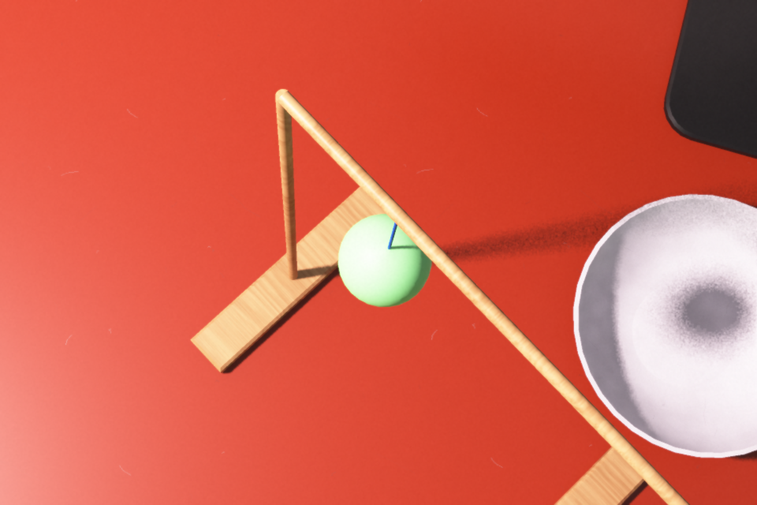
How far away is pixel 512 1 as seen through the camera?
931 millimetres

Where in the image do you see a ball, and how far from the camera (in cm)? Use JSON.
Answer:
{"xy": [382, 264], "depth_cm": 56.1}

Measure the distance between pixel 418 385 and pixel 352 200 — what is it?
0.135 metres

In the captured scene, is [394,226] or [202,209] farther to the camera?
[202,209]

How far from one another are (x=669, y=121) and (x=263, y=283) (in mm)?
313

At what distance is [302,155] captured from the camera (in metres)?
0.897

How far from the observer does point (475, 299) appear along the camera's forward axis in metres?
0.496

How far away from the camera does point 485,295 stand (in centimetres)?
49.7

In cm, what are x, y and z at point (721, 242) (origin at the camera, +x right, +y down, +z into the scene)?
(23.7, -0.7, 87.8)

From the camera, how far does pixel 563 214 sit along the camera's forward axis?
2.947 feet

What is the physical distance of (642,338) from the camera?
0.878m

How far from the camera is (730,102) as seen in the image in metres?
0.913

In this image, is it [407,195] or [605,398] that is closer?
[605,398]

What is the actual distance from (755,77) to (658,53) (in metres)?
0.071

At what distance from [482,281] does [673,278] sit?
13.3cm

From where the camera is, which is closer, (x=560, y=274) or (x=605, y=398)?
(x=605, y=398)

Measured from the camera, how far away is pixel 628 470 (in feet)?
2.787

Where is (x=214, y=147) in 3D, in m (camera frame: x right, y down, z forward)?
(-0.116, -0.074, 0.895)
